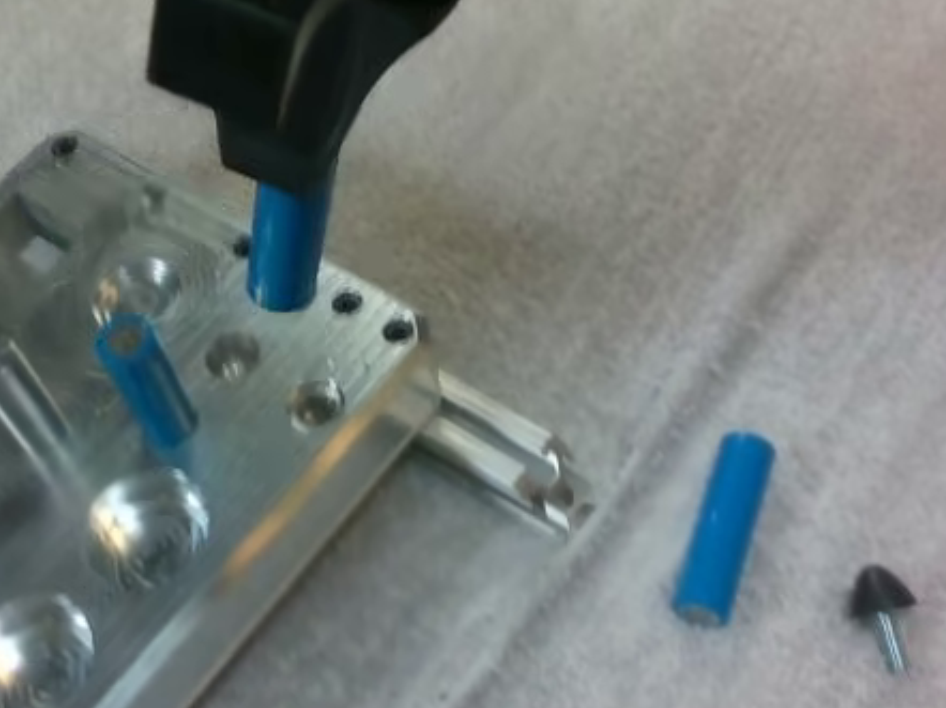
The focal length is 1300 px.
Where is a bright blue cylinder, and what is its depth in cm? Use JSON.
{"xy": [290, 221], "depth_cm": 29.9}
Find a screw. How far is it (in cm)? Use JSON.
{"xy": [878, 597], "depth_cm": 39.7}
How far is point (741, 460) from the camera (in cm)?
42.9
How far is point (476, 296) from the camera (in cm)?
50.0
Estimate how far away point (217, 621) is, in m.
0.40
